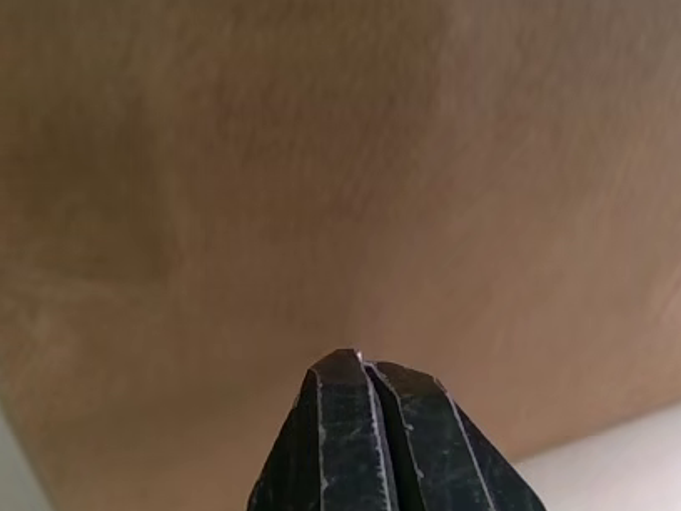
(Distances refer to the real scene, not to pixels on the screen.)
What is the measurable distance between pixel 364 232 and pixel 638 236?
53mm

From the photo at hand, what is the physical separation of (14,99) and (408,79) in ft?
0.15

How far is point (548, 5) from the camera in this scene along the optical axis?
0.263ft

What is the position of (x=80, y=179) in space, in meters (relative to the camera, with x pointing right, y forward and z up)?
(-0.029, 0.072, 0.008)

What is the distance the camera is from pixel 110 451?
3.70 inches

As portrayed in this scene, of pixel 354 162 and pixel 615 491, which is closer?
pixel 354 162

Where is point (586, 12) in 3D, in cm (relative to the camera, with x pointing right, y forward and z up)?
(3.0, 8.3, 2.9)

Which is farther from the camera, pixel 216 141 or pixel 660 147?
pixel 660 147

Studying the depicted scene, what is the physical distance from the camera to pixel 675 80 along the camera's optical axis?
0.317 feet

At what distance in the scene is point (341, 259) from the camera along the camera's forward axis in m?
0.09

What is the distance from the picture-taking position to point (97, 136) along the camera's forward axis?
70mm

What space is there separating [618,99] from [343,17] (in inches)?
1.73

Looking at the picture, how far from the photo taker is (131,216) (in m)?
0.08

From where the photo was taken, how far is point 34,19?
64 mm

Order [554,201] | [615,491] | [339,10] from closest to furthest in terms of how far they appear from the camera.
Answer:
[339,10] < [554,201] < [615,491]

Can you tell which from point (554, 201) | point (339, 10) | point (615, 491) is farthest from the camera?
point (615, 491)

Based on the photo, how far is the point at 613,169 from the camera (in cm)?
10.1

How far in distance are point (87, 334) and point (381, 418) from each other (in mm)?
38

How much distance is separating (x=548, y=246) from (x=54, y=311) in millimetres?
73

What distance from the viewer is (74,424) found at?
8.9 centimetres

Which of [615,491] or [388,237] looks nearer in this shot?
[388,237]

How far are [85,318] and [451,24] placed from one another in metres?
0.06

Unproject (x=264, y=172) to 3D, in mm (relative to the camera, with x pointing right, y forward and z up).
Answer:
(-9, 78, 10)
